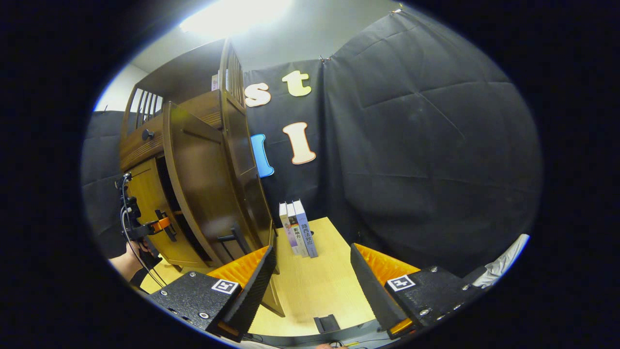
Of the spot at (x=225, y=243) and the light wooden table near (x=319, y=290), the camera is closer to the spot at (x=225, y=243).
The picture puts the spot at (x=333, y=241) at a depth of 64.4 cm.
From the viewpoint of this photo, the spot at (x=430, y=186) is 42.8 cm away.
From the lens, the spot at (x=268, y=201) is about 96.5 cm away.
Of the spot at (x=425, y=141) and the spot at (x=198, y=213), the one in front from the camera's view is the spot at (x=198, y=213).
